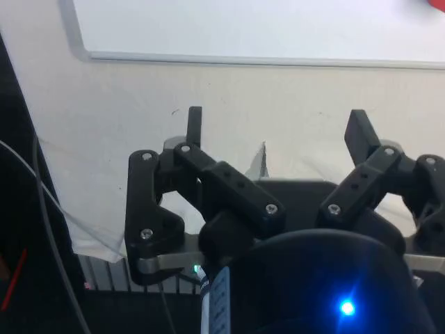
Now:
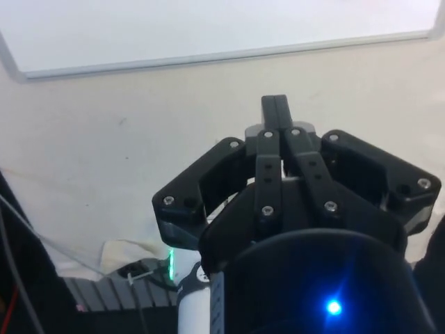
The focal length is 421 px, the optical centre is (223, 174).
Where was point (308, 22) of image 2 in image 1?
[384, 39]
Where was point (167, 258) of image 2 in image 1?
hidden
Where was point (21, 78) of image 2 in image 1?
[84, 57]
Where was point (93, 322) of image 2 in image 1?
[99, 301]
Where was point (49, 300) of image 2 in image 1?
[56, 275]
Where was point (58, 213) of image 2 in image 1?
[88, 193]
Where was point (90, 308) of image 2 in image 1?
[97, 287]
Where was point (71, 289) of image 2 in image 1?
[83, 266]
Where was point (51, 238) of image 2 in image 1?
[77, 216]
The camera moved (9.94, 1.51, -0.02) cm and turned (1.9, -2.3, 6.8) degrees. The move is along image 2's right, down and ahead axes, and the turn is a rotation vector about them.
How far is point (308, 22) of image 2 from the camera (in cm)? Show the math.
Match in image 1: (384, 39)
Lens distortion: small
With the camera's turn undone = (384, 39) rotated by (-1.9, 2.3, -6.8) degrees = (385, 33)
Disparity in x = 385 - 308 = 77 px
Pixels from centre = 385 - 223 = 162 px
Depth = (focal length * move right - pixels from centre * move ahead) / disparity = (421 * 9.94 - 162 * (-0.02)) / 77 = (4184.74 - (-3.24)) / 77 = 4187.98 / 77 = 54.4 cm
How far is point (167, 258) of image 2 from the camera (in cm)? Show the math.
Match in image 1: hidden, so can't triangulate
Estimated depth ≈ 84.5 cm
